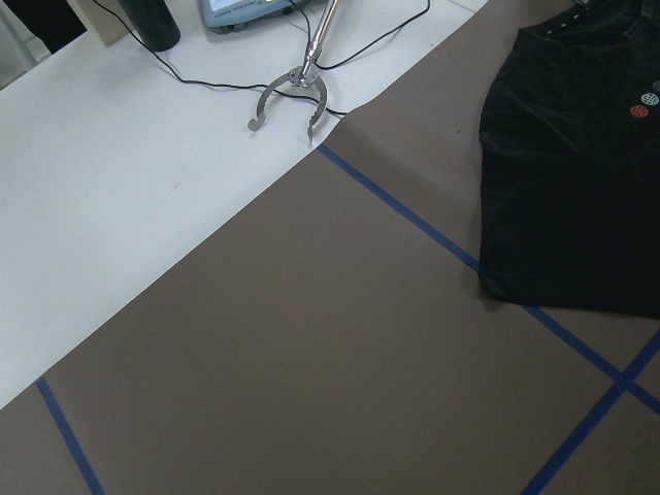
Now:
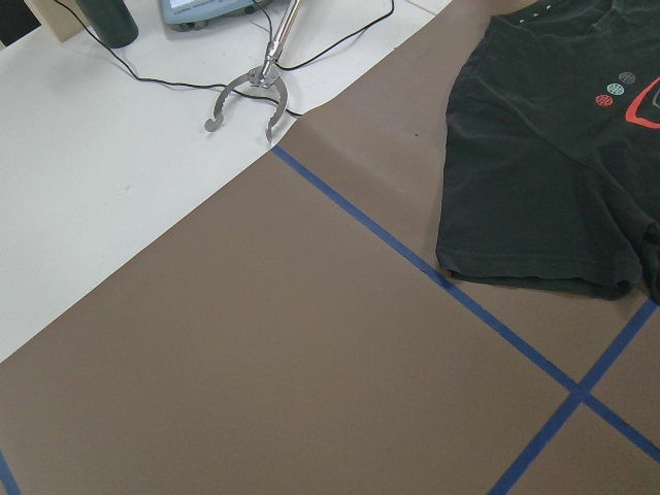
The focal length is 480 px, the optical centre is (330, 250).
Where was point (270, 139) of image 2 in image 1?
[311, 138]
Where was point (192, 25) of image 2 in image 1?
[232, 27]
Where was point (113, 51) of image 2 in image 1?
[157, 54]
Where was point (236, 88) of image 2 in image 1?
[277, 88]
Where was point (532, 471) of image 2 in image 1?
[578, 455]
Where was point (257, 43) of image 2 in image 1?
[296, 44]
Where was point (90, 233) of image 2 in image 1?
[143, 230]
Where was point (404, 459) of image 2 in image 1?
[454, 442]
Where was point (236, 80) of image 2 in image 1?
[277, 81]
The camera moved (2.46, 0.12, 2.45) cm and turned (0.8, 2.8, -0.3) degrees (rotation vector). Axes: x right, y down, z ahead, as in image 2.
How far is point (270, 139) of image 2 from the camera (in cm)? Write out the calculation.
Match in image 1: (311, 138)
Lens distortion: small
Without the rotation = (311, 138) rotated by (-0.8, -2.8, 0.3) degrees = (288, 145)
Shift in x = 288 - 270 = 18 px
Pixels from centre = 288 - 330 = -42 px
Depth = (focal length · move right - pixels from centre · move ahead) / shift = (480 · 2.46 - (-42) · 2.45) / 18 = (1180.8 - (-102.9)) / 18 = 1283.7 / 18 = 71.3 cm
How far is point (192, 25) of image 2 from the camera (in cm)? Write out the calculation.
Match in image 1: (232, 27)
Lens distortion: small
Without the rotation = (232, 27) rotated by (-0.8, -2.8, 0.3) degrees = (209, 32)
Shift in x = 209 - 192 = 17 px
Pixels from centre = 209 - 330 = -121 px
Depth = (focal length · move right - pixels from centre · move ahead) / shift = (480 · 2.46 - (-121) · 2.45) / 17 = (1180.8 - (-296.45)) / 17 = 1477.25 / 17 = 86.9 cm
